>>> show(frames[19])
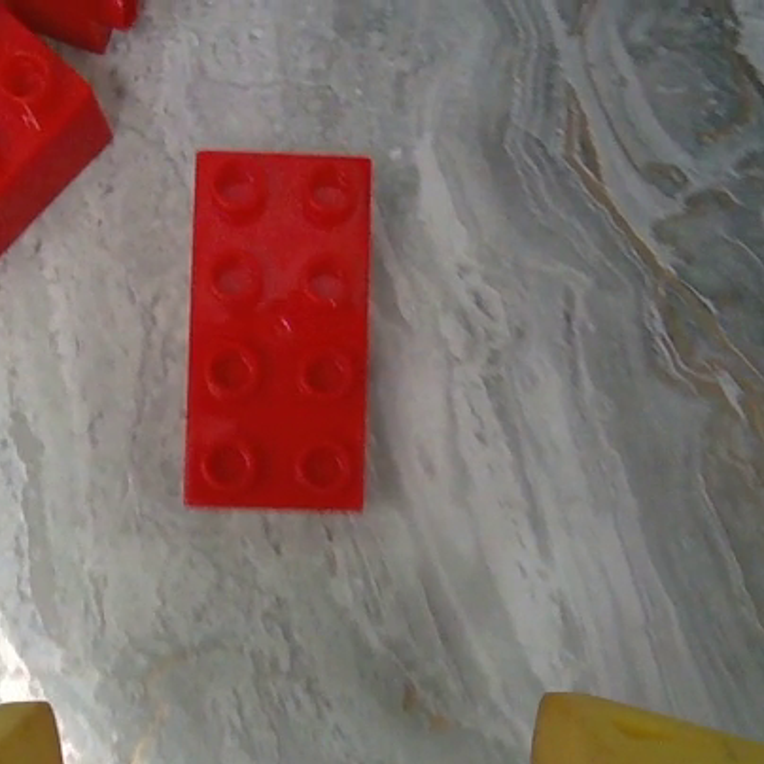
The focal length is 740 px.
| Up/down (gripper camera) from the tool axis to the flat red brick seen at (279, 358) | up |
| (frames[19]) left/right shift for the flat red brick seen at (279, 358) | left: 0.3 centimeters |
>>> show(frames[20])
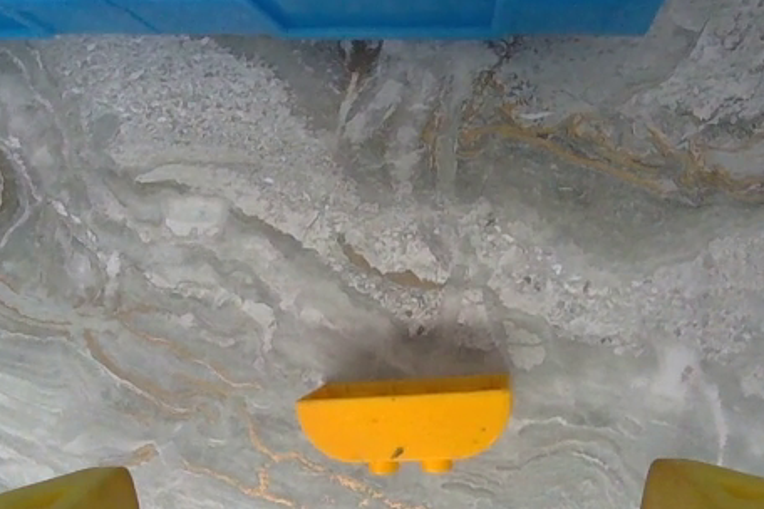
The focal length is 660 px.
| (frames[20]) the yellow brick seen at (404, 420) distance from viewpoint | 18.8 centimeters |
